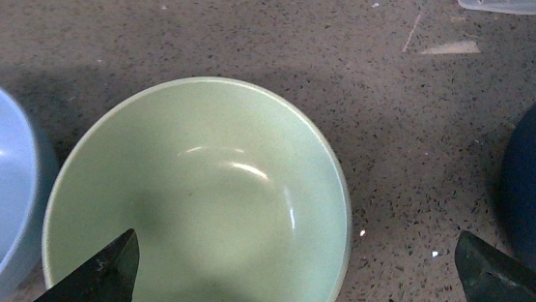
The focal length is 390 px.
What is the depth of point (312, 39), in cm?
23.9
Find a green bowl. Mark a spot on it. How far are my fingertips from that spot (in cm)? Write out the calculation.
Where the fingertips would meet: pixel (288, 240), depth: about 10.0 cm
Green bowl: pixel (226, 182), depth: about 21.3 cm
Forward = object depth - fingertip depth = 21.3 - 10.0 = 11.3 cm
Right of the fingertips: about -2.5 cm
Down from the fingertips: about -0.7 cm
Straight-line distance = sqrt(forward^2 + right^2 + down^2) = sqrt(11.3^2 + (-2.5)^2 + (-0.7)^2) = 11.6 cm
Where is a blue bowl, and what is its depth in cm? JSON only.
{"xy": [3, 166], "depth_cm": 23.3}
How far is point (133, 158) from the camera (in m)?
0.19
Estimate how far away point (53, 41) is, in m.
0.26
